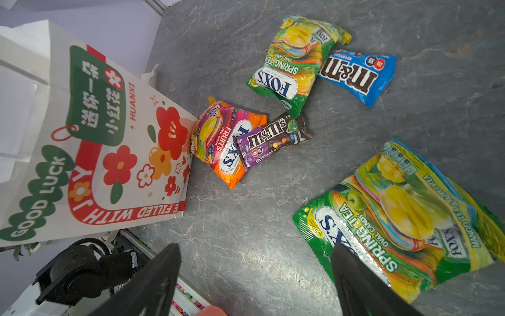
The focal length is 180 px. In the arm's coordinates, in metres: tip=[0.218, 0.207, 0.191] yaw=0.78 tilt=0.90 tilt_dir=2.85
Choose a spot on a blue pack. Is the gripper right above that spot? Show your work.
Blue pack: at (363, 73)
Spot straight below the gripper: (319, 226)
Error right in the image ≈ 0.078 m
Error up in the image ≈ 0.180 m
Image right, in the arm's axes = (cos(yaw), sin(yaw)) = (cos(0.78), sin(0.78)) = (0.711, 0.703)
Image up, in the arm's axes = (-sin(yaw), cos(yaw)) = (-0.703, 0.711)
Move = error right × image right + error up × image up = 0.078 × (0.711, 0.703) + 0.180 × (-0.703, 0.711) = (-0.071, 0.183) m
Goal = tip + move = (0.218, 0.207) + (-0.071, 0.183) = (0.147, 0.390) m
Distance to move = √((-0.071)² + 0.183²) = 0.196 m
Lined up (within 0.02 m)? 0.196 ≥ 0.02, so no
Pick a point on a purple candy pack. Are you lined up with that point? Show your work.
Purple candy pack: at (284, 132)
Spot straight below the gripper: (319, 226)
Error right in the image ≈ -0.037 m
Error up in the image ≈ 0.129 m
Image right, in the arm's axes = (cos(yaw), sin(yaw)) = (cos(0.78), sin(0.78)) = (0.711, 0.703)
Image up, in the arm's axes = (-sin(yaw), cos(yaw)) = (-0.703, 0.711)
Move = error right × image right + error up × image up = -0.037 × (0.711, 0.703) + 0.129 × (-0.703, 0.711) = (-0.117, 0.066) m
Goal = tip + move = (0.218, 0.207) + (-0.117, 0.066) = (0.101, 0.273) m
Distance to move = √((-0.117)² + 0.066²) = 0.134 m
Lined up (within 0.02 m)? 0.134 ≥ 0.02, so no
